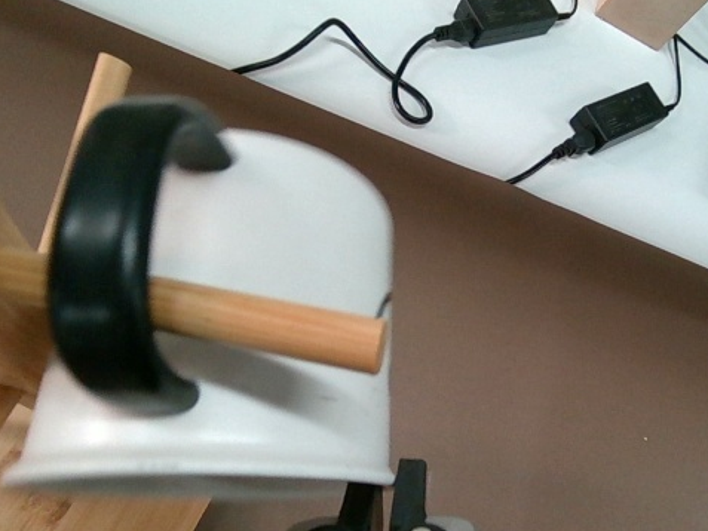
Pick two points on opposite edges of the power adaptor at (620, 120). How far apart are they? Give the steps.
Actual span ≈ 4.9 cm
Edge pixels: (610, 96), (628, 137)
Span in the image = √((628 - 610)² + (137 - 96)²) = 45 px
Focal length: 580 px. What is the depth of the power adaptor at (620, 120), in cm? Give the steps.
Distance = focal length × actual span / span in the image = 580 × 4.9 / 45 = 63.2 cm
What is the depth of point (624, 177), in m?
0.628
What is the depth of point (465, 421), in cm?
45.1
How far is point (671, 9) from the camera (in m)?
0.671
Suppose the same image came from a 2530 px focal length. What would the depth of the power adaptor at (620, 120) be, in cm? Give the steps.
Distance = focal length × actual span / span in the image = 2530 × 4.9 / 45 = 275.5 cm
